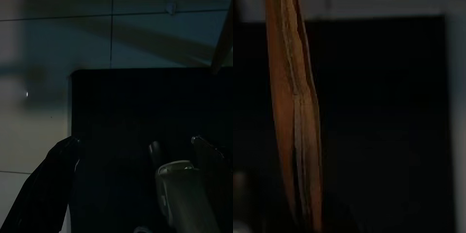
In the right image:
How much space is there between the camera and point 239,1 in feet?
1.79

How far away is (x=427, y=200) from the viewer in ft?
2.22

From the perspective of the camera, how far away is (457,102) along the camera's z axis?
692 millimetres

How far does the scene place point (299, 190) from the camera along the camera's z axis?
85 mm

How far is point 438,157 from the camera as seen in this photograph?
68.3 cm

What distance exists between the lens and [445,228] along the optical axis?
26.71 inches

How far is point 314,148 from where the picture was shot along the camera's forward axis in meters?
0.09
